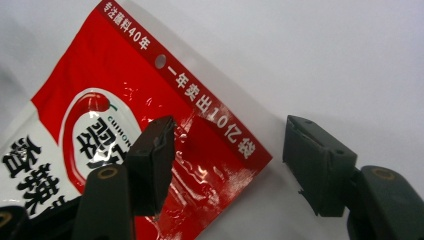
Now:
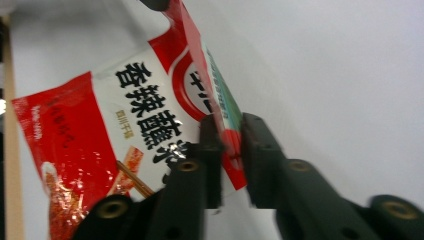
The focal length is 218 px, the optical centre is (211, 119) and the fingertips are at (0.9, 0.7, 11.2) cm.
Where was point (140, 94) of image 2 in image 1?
[32, 181]
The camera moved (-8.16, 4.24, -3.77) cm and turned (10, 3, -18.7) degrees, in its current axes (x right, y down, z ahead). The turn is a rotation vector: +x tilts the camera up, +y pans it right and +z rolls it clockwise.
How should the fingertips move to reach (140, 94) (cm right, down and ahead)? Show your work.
Match in image 1: (32, 181)
Lens distortion: small
Corrected for the turn = (32, 181) rotated by (-10, -3, 18.7) degrees = (-15, 158)
Parallax in x = -15 − 140 = -155 px
Pixels from centre = -15 − 211 = -226 px
Depth = (focal length × move right − pixels from centre × move ahead) ÷ parallax = (218 × (-8.16) − (-226) × (-3.77)) ÷ (-155) = (-1778.88 − 852.02) ÷ (-155) = -2630.9 ÷ (-155) = 17.0 cm
Right of the camera = (x − centre x) × depth ÷ focal length = (140 − 211) × 17.0 ÷ 218 = -5.5 cm
Down from the camera = (y − centre y) × depth ÷ focal length = (94 − 119) × 17.0 ÷ 218 = -1.9 cm
Offset = (right, down, depth) − fingertips = (-5.5, -1.9, 17.0) − (0.9, 0.7, 11.2) = (-6.4, -2.6, 5.8) cm
Between the fingers? no
